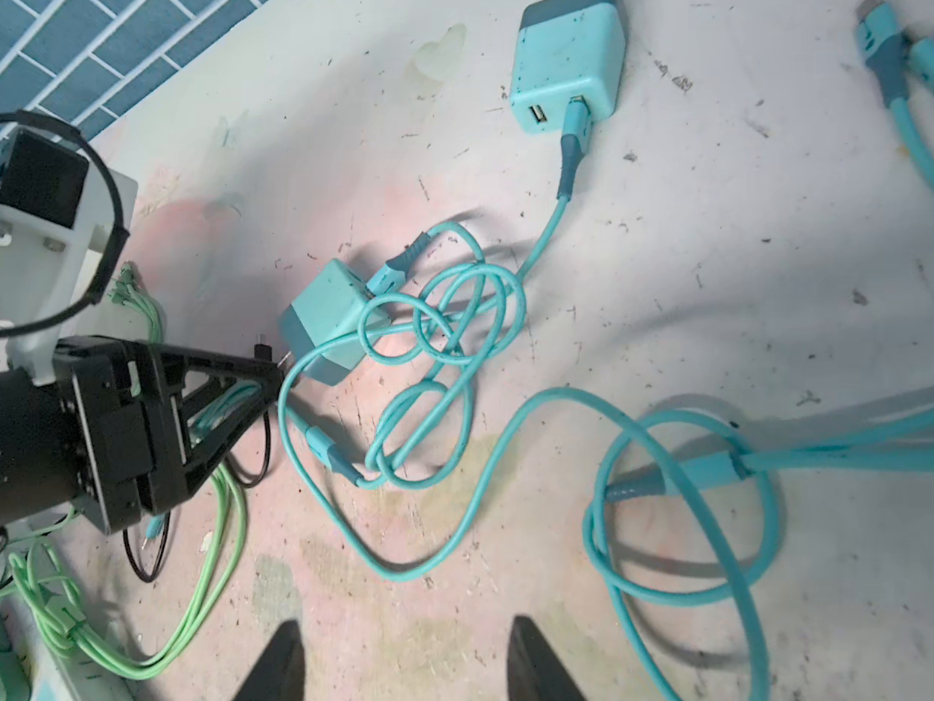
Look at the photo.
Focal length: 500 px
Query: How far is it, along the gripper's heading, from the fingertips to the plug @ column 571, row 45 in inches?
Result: About 6.8 inches
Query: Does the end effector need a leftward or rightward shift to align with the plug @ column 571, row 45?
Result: Right
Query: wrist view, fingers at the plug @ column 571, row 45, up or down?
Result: Up
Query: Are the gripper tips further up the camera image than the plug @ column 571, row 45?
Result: No
